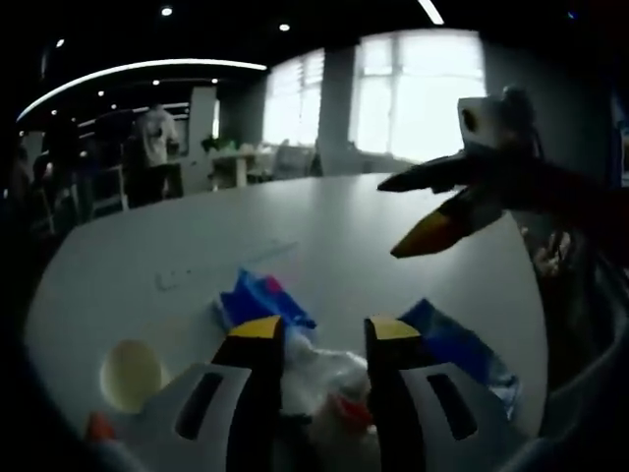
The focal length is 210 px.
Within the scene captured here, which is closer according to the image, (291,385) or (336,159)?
(291,385)

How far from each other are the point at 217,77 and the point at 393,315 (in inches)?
224.44

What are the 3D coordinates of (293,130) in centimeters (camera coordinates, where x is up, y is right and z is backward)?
(184.6, -53.7, -348.3)

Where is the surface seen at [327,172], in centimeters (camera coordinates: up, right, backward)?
(39.4, 3.3, -136.4)

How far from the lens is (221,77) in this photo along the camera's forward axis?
11.819ft

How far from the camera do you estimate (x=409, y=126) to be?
2058 millimetres

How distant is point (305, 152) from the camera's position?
2.499m

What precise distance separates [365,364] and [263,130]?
4764 mm

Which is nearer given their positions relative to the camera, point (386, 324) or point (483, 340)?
point (386, 324)

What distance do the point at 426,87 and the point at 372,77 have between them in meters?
0.770

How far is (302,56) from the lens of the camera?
282.2cm

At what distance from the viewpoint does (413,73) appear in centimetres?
175.9

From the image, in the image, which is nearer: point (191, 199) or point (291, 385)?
point (291, 385)

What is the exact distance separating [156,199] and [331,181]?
2111 millimetres

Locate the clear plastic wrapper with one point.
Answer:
(329, 379)

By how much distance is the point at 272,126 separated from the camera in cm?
386.1

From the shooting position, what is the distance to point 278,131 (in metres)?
3.759

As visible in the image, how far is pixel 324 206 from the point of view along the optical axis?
28.19 inches
